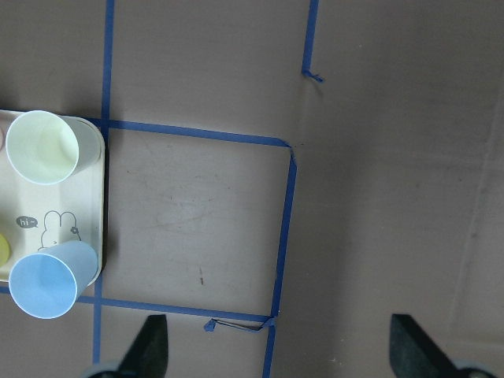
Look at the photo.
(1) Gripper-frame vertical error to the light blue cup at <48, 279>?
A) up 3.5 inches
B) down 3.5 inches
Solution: B
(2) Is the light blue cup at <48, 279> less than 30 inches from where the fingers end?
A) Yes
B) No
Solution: A
